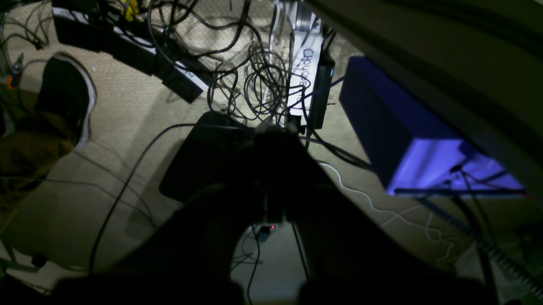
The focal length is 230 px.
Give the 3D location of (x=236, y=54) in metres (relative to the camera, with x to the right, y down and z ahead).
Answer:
(-0.105, -0.264, 0.603)

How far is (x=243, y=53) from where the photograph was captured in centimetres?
60.2

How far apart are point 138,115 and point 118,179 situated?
0.976 ft

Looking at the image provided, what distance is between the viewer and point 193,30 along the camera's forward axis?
1.878 feet

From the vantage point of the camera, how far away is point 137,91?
2.182 feet

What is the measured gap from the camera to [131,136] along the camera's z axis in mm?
747

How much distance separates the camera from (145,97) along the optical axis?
67.4 centimetres

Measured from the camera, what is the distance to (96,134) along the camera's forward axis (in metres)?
0.74

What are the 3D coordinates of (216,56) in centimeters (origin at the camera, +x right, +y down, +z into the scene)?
(-15.9, -26.1, 60.9)

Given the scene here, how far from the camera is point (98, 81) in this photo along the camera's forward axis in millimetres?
646

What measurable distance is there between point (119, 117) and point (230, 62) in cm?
39.7

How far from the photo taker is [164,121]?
0.72 m

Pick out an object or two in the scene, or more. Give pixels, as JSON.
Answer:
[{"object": "white power strip", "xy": [305, 71]}]
